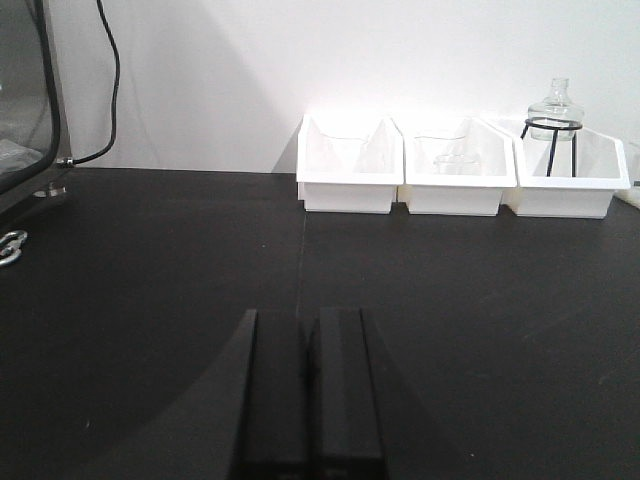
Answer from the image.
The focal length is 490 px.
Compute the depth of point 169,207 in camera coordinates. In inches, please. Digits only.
29.6
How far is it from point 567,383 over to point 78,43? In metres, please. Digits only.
0.877
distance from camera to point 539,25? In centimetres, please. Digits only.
83.0
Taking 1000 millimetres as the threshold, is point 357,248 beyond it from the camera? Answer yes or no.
no
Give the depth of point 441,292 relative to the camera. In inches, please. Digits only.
20.7
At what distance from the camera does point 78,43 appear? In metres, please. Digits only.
0.863
